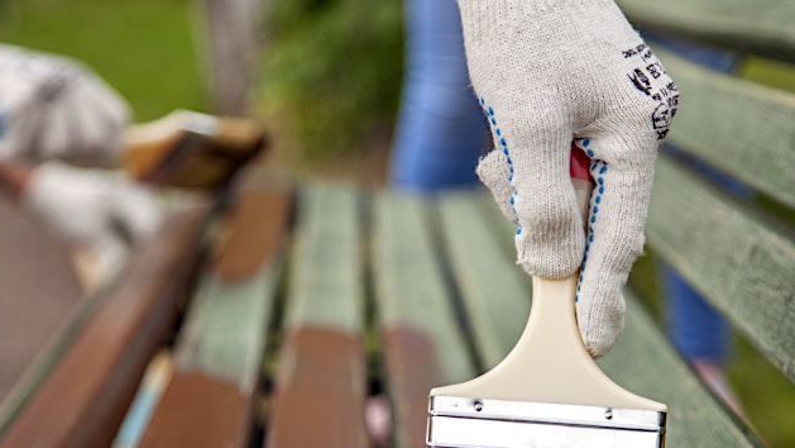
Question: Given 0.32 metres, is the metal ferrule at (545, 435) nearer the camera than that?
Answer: Nope.

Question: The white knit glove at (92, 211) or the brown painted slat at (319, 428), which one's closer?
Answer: brown painted slat

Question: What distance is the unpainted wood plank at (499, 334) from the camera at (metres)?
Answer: 0.98

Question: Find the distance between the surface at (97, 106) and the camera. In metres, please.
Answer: 1.26

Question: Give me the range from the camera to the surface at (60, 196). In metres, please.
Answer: 1.42

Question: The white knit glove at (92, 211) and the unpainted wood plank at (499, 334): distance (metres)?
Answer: 0.57

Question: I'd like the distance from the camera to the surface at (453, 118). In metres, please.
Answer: 1.45

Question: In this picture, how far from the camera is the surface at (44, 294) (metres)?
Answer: 1.61

